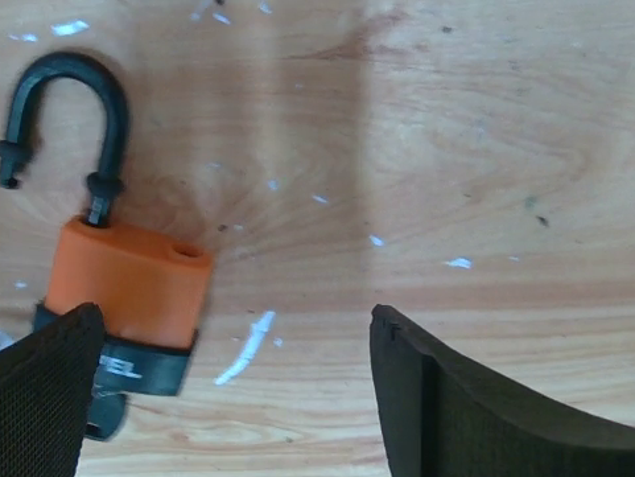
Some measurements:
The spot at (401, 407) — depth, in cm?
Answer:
12.0
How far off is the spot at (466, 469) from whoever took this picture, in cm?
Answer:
8.5
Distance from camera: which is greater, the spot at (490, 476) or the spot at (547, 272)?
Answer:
spot at (547, 272)
